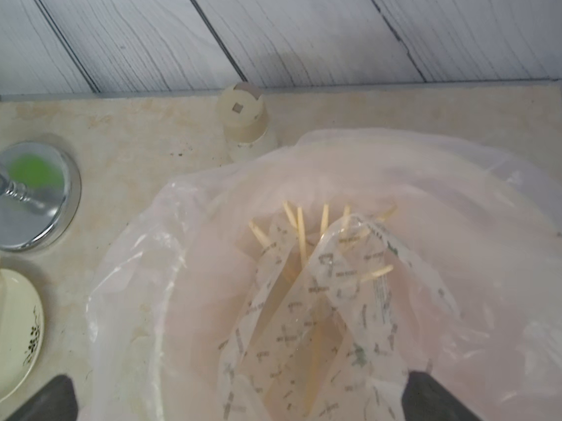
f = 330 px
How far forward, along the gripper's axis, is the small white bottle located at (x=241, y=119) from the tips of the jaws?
approx. 0.260m
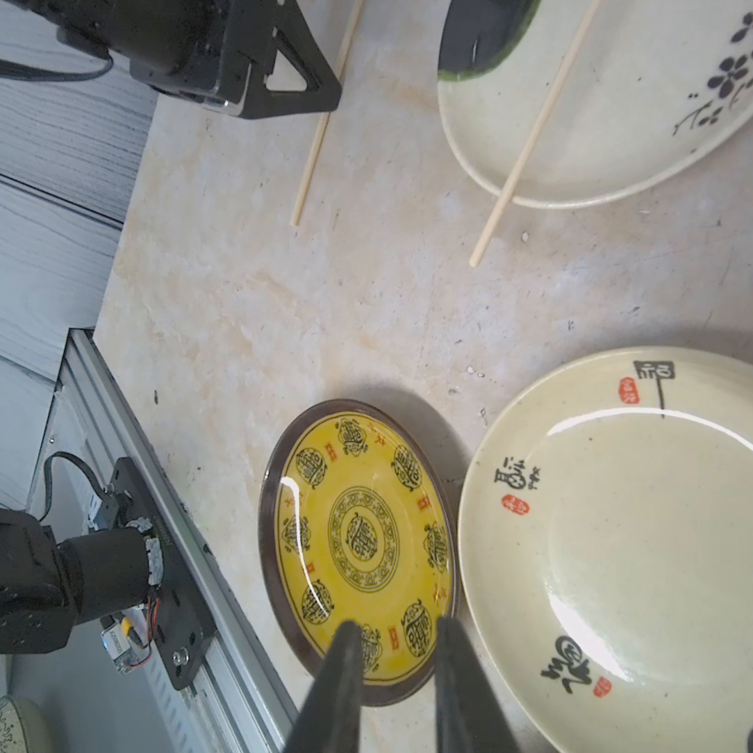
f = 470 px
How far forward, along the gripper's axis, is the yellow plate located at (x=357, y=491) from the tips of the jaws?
approx. 0.150m
